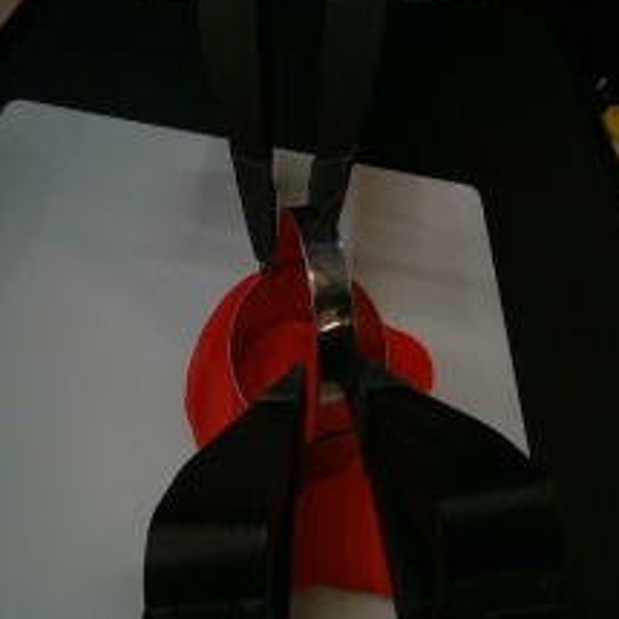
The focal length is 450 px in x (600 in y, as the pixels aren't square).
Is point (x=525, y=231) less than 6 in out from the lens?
No.

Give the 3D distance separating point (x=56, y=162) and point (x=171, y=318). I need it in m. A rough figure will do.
0.10 m.

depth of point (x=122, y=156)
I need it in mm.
232 mm.

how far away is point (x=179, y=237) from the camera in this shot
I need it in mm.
211 mm.

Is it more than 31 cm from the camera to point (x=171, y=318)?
No.

